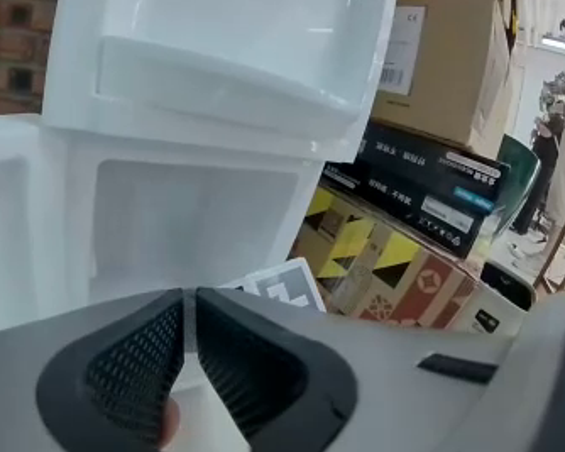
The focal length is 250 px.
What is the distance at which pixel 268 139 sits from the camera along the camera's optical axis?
187 mm

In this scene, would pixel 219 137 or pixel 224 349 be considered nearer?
pixel 224 349

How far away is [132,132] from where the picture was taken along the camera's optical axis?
12.0cm

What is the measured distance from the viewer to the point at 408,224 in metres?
0.467

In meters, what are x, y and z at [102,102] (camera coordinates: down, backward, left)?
(-0.062, -0.100, 0.093)

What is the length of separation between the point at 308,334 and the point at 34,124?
160 millimetres

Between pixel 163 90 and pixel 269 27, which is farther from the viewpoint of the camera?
pixel 269 27

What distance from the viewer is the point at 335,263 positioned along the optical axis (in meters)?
0.500

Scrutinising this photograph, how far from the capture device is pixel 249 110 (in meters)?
0.156

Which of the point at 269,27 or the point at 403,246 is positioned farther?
the point at 403,246

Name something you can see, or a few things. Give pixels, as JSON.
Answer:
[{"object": "cabinet", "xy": [197, 224]}]

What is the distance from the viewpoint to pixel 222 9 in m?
0.138

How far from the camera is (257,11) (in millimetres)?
158

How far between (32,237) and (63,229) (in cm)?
2.6

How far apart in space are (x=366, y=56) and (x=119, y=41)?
0.243 m

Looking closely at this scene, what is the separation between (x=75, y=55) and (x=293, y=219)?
29.9cm

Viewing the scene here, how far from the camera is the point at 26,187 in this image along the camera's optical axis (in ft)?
0.326

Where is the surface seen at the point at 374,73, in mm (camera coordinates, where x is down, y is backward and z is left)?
(-152, -247, -107)
